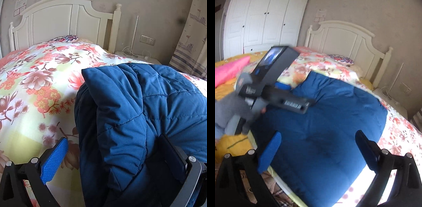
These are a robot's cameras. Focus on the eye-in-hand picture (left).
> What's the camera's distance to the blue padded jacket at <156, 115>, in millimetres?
~104 millimetres
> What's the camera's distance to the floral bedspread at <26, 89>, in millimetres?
~176 millimetres
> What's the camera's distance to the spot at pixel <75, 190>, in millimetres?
~100 millimetres
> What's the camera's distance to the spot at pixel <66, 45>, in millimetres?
~376 millimetres
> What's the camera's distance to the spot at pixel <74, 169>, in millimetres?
~123 millimetres
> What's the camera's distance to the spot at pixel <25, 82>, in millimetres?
~187 millimetres
